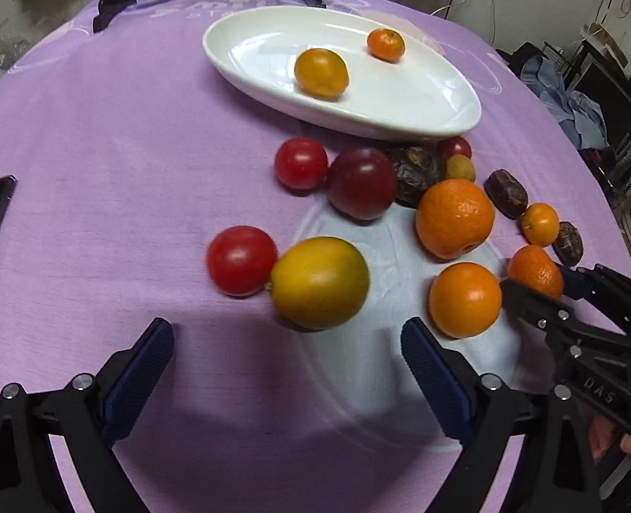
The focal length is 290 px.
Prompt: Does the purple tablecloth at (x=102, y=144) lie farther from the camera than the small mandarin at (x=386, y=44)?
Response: No

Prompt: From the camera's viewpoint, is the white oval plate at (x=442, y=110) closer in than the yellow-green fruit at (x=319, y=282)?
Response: No

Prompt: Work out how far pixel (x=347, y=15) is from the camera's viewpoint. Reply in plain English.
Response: The depth is 10 inches.

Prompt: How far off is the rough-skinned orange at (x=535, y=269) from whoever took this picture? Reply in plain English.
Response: Looks like 5 inches.

